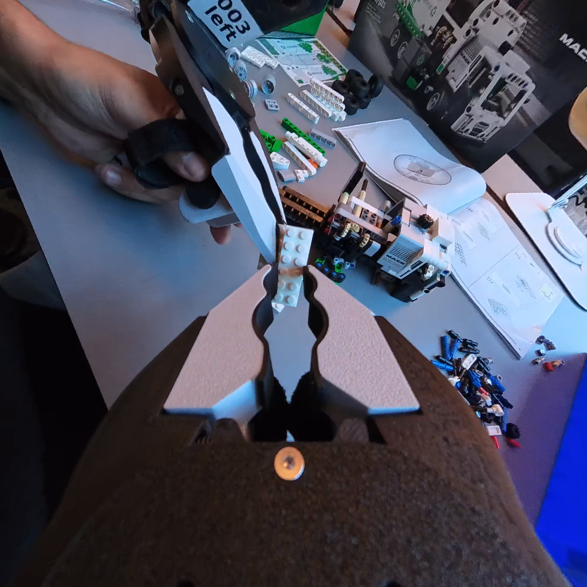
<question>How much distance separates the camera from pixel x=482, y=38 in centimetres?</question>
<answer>35.6 centimetres</answer>
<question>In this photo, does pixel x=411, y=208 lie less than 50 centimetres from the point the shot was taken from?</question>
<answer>yes</answer>
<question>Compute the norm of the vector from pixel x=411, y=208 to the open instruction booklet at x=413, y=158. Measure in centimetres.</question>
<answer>21.4 centimetres</answer>
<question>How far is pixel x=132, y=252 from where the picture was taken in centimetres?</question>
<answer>19.9 centimetres</answer>
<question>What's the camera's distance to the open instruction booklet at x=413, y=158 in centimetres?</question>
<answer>38.3 centimetres</answer>
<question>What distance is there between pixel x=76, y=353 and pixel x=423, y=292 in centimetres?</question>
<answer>28.7 centimetres</answer>
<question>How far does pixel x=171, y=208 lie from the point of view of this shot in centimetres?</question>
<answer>22.6 centimetres</answer>
